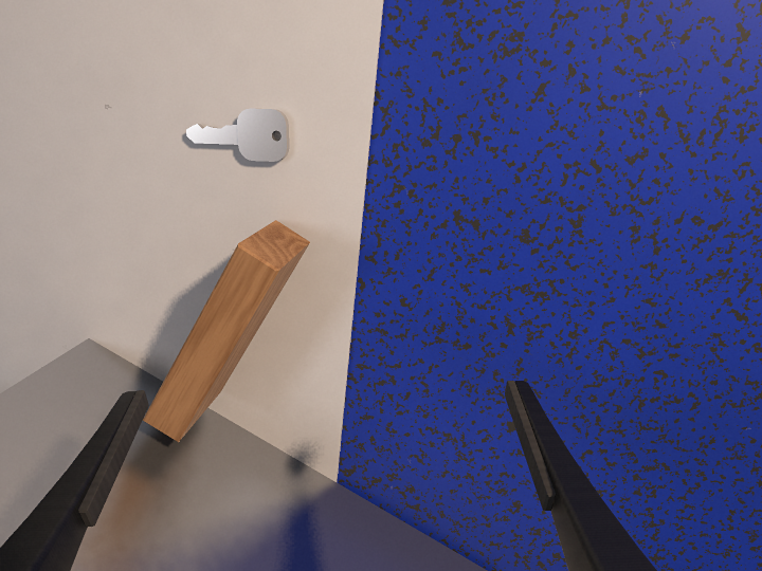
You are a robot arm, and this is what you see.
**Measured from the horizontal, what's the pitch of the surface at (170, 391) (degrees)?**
about 0°

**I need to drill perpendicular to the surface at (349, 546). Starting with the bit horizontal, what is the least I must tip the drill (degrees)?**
about 0°

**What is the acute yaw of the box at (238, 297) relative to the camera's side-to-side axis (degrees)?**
about 58°

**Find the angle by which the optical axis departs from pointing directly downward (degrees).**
about 20°

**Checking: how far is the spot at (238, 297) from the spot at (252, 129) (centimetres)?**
about 7.0 cm

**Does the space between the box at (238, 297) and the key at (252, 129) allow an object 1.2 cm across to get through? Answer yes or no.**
yes

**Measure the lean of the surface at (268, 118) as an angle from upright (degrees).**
about 90°

